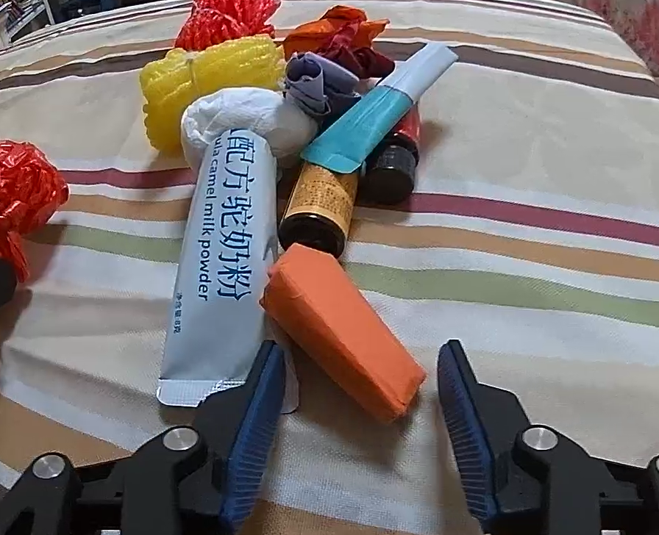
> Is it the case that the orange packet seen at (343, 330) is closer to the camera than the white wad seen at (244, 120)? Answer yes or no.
Yes.
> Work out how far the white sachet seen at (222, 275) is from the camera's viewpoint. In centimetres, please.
That's 13.8 cm.
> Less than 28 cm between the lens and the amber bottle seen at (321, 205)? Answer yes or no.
Yes.
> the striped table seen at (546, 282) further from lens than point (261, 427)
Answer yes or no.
Yes.
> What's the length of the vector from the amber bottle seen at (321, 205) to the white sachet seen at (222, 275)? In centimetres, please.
That's roughly 4.0 cm.
